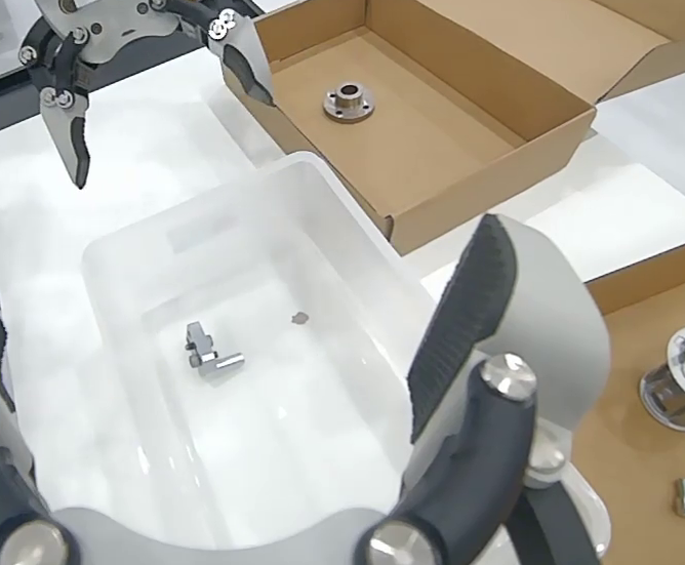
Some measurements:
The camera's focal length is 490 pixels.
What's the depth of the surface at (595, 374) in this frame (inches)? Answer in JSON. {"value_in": 3.5}
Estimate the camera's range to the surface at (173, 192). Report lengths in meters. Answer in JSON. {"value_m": 0.461}
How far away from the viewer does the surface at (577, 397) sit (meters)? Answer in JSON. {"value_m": 0.091}
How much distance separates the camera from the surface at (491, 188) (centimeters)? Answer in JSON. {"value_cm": 42.8}
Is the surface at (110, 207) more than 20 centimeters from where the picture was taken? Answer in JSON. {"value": true}
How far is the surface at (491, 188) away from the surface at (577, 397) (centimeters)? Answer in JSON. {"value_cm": 35.9}
